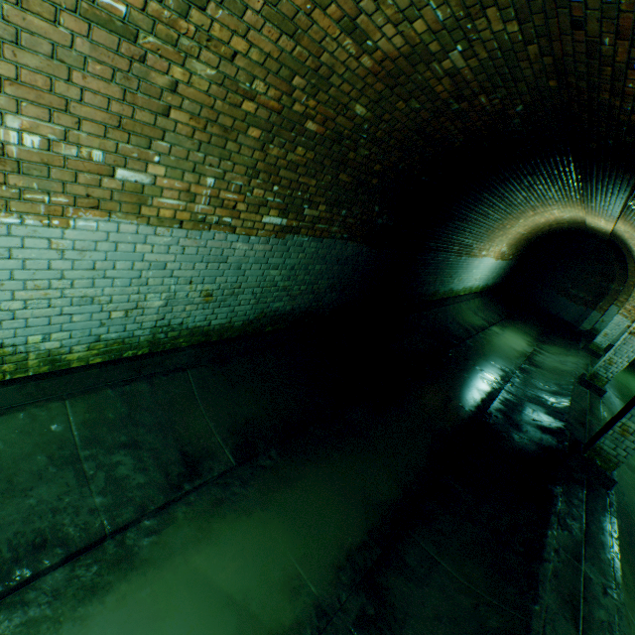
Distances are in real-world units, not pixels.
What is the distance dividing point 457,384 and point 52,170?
7872 mm

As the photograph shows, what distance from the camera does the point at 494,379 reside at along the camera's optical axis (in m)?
8.55

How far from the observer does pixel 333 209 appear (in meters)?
4.52

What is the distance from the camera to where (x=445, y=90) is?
3.38 meters

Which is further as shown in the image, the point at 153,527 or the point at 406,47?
the point at 153,527

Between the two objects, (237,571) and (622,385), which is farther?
(622,385)

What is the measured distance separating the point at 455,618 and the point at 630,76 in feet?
15.9

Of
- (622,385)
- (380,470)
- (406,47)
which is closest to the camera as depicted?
(406,47)

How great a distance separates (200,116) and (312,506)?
4.05 meters

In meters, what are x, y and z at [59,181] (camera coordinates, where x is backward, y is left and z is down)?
(-2.31, 1.88, -0.99)

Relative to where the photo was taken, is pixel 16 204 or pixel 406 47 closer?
pixel 16 204

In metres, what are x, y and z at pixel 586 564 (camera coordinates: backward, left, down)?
(-3.74, -3.17, 2.90)

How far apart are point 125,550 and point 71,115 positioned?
11.1 ft

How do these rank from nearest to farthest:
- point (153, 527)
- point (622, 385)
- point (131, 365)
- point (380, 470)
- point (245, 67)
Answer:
point (245, 67) → point (153, 527) → point (131, 365) → point (380, 470) → point (622, 385)

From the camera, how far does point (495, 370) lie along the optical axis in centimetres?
912

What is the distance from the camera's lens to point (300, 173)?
12.1ft

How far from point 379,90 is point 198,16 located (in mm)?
1807

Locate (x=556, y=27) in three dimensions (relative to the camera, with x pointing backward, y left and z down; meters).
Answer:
(-2.44, -1.83, -2.23)

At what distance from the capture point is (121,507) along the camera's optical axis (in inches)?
112

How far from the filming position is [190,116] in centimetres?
257

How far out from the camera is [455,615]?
2.98 m

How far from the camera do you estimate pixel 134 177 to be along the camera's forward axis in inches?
103

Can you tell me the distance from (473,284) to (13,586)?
1435 cm
